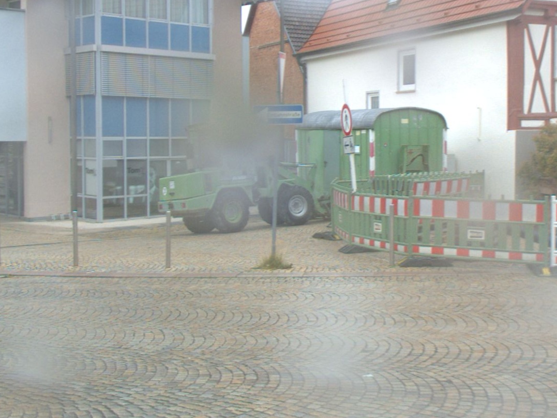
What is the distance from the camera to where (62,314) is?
33.5ft

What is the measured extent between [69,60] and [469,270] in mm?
23062

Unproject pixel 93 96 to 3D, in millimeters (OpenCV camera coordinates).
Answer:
(-6780, -3931, 31015)

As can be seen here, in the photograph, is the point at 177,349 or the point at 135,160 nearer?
the point at 177,349

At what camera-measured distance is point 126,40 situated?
31227 mm

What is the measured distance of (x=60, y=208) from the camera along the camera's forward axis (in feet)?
106

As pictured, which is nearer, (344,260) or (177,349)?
(177,349)

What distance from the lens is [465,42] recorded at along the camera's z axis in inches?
870

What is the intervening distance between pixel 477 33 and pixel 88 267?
488 inches

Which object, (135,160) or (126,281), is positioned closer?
(126,281)

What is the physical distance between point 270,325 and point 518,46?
45.0ft

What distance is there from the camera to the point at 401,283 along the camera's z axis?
12.8 metres

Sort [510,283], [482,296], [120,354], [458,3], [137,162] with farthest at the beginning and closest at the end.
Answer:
1. [137,162]
2. [458,3]
3. [510,283]
4. [482,296]
5. [120,354]

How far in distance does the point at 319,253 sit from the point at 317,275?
251cm

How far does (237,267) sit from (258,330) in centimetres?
481

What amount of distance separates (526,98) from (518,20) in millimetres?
1869

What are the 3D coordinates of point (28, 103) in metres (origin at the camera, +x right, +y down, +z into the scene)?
(-9.16, -3.69, 31.24)

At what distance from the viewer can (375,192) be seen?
16.6m

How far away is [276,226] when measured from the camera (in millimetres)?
21739

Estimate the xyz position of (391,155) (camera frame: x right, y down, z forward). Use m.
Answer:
(2.79, -1.25, 20.41)

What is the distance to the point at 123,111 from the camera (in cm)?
3143

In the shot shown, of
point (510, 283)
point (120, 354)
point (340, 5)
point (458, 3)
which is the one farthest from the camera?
point (340, 5)

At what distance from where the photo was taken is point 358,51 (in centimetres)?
2730
